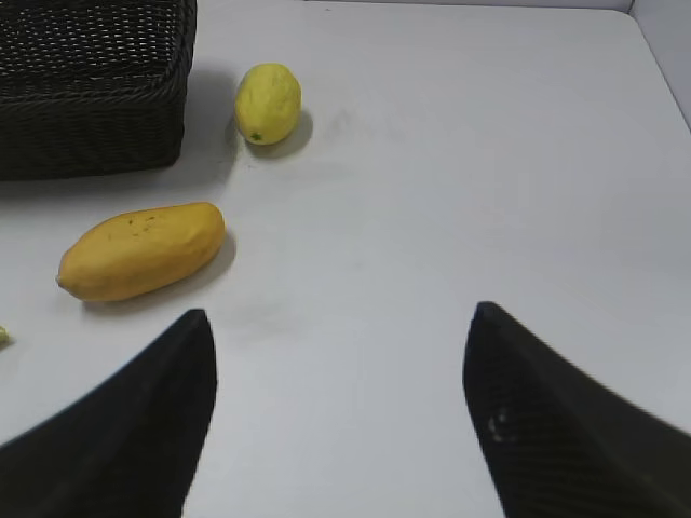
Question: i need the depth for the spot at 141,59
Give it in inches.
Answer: Roughly 19.5 in

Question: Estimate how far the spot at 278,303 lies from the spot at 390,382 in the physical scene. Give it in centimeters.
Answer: Roughly 9.1 cm

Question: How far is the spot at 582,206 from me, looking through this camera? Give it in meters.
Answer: Roughly 0.386 m

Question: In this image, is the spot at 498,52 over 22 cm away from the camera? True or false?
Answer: True

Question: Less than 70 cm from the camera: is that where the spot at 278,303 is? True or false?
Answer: True

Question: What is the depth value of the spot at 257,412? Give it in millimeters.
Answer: Roughly 312 mm

